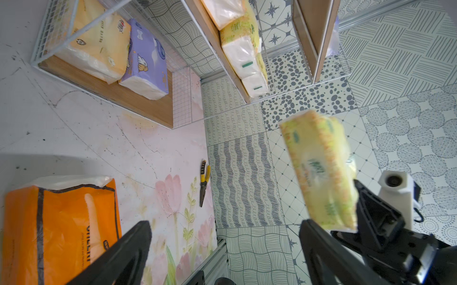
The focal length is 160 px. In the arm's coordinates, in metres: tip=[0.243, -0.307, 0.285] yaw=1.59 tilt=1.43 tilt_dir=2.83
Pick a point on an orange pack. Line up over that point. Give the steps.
Orange pack: pixel (62, 226)
Spot straight below the gripper: (36, 255)
Offset right in the picture ≈ 0.002 m
Offset up in the picture ≈ 0.024 m
Picture right, in the arm's axes = (cos(yaw), sin(yaw)) = (cos(1.59), sin(1.59)) = (-0.019, 1.000)
Picture up, in the arm's axes = (-sin(yaw), cos(yaw)) = (-1.000, -0.019)
Move = offset right × picture right + offset up × picture up = 0.002 × (-0.019, 1.000) + 0.024 × (-1.000, -0.019) = (-0.024, 0.002) m
Target = tip + move = (0.243, -0.307) + (-0.024, 0.002) = (0.219, -0.305) m
Distance to move = √((-0.024)² + 0.002²) = 0.024 m
Already lined up (within 0.02 m)? 0.024 ≥ 0.02, so no
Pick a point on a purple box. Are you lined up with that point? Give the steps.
Purple box: pixel (145, 78)
Spot straight below the gripper: (36, 255)
Offset right in the picture ≈ -0.011 m, after correcting for the viewing angle (in raw pixels, the point is right of the landing spot)
Offset up in the picture ≈ 0.290 m
Picture right, in the arm's axes = (cos(yaw), sin(yaw)) = (cos(1.59), sin(1.59)) = (-0.019, 1.000)
Picture up, in the arm's axes = (-sin(yaw), cos(yaw)) = (-1.000, -0.019)
Move = offset right × picture right + offset up × picture up = -0.011 × (-0.019, 1.000) + 0.290 × (-1.000, -0.019) = (-0.290, -0.017) m
Target = tip + move = (0.243, -0.307) + (-0.290, -0.017) = (-0.047, -0.324) m
Distance to move = √((-0.290)² + (-0.017)²) = 0.290 m
Lined up (within 0.02 m)? 0.290 ≥ 0.02, so no
